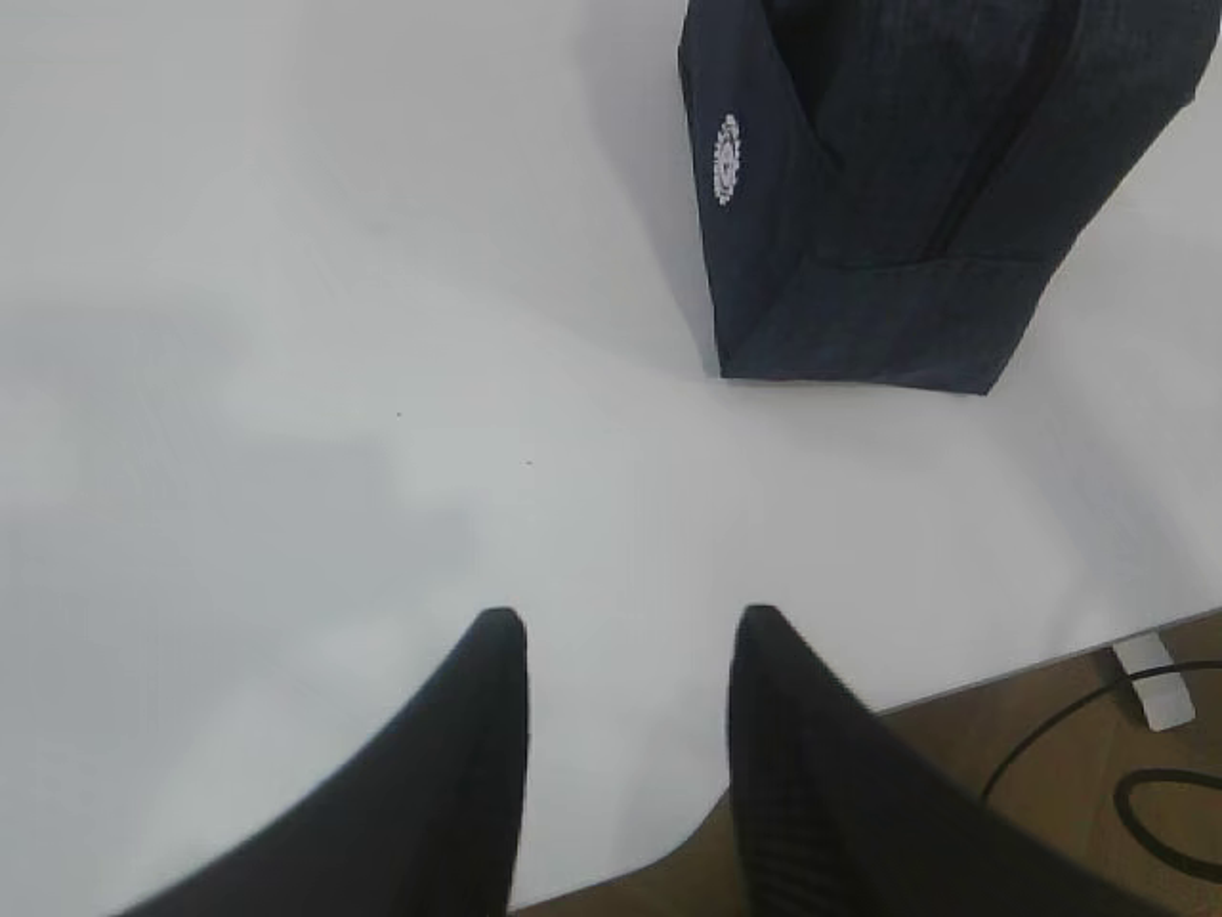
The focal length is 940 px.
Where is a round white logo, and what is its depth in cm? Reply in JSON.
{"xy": [728, 153], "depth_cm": 37.5}
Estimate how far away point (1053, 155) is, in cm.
29.8
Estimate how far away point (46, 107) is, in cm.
44.6
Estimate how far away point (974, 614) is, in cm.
36.7
